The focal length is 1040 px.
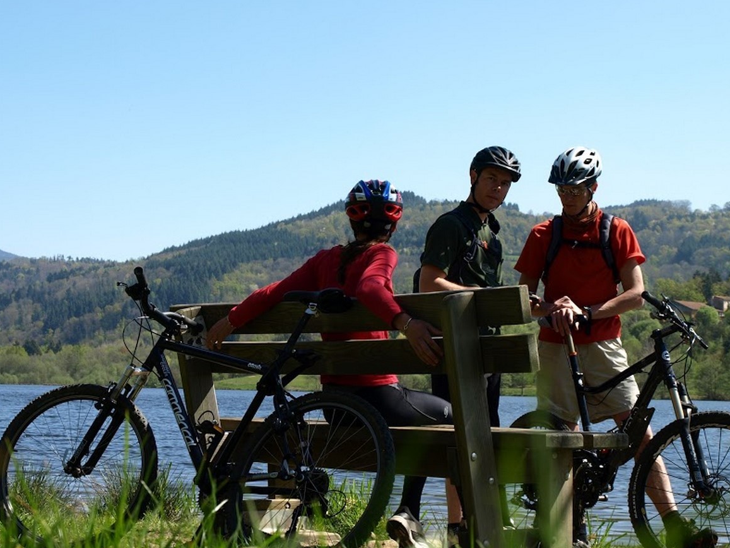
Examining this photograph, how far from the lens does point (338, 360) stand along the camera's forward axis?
4.87 metres

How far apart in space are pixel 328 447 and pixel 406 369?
494mm

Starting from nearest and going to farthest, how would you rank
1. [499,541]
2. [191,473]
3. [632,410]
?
[499,541] → [632,410] → [191,473]

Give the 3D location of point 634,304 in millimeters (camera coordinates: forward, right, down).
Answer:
(5318, 1377, 157)

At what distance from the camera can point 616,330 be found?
221 inches

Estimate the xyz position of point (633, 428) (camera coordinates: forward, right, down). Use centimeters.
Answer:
(531, 137, 79)

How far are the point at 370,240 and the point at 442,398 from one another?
87 cm

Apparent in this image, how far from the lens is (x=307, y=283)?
16.8ft

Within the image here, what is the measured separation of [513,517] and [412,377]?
2639 inches

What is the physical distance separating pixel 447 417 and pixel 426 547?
670 mm

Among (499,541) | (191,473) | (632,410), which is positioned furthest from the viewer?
(191,473)

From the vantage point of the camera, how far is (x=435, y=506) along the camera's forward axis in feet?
36.1

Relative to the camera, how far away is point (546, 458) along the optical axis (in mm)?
4574

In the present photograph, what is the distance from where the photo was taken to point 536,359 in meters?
4.46

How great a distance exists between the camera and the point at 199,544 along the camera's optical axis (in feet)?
13.7

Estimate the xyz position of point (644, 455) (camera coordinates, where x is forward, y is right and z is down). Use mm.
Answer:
(4995, 1344, 872)

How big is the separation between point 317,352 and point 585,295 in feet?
5.01

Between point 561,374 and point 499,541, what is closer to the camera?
point 499,541

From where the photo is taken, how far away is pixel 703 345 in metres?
5.31

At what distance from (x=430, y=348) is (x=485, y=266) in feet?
3.96

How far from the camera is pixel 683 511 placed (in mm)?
4966

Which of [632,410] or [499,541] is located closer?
[499,541]

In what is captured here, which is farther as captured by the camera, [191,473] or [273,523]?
[191,473]
